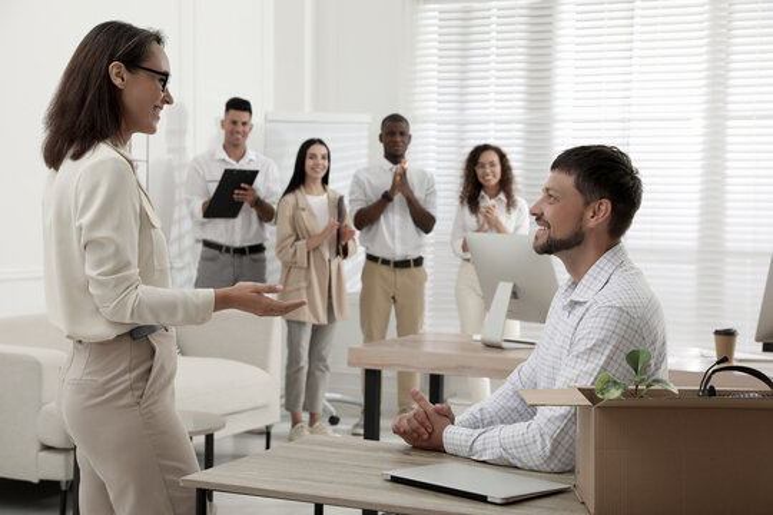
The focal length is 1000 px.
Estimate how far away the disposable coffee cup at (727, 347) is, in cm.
313.3
